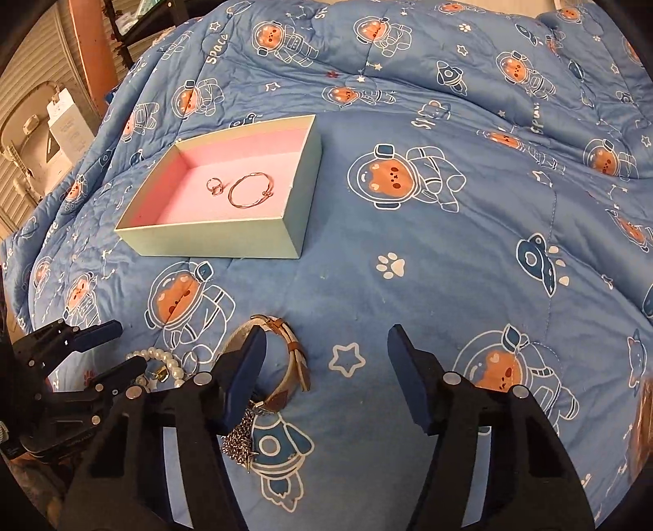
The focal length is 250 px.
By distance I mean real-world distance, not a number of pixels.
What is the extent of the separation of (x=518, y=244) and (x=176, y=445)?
305mm

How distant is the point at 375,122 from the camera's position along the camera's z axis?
0.836ft

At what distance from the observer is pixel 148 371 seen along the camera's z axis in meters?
0.15

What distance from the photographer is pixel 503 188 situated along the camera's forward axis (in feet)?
0.59

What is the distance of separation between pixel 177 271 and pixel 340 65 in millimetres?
415

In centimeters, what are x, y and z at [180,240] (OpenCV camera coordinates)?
(-12.5, -2.0, 19.0)

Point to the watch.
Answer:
(286,360)

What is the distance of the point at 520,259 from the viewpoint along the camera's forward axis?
0.515ft

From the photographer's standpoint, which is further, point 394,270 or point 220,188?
point 220,188

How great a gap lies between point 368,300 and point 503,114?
0.38 metres

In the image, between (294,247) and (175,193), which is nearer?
(294,247)

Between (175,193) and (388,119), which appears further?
(175,193)

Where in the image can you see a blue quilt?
(429,253)

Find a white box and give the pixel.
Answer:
(67, 123)

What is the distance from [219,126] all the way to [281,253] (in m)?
0.34

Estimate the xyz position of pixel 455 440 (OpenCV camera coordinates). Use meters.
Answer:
(0.034, 0.046, 0.047)

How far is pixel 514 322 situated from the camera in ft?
0.45

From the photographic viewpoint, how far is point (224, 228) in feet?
0.56

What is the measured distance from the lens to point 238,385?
76 millimetres

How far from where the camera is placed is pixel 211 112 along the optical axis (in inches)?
14.33
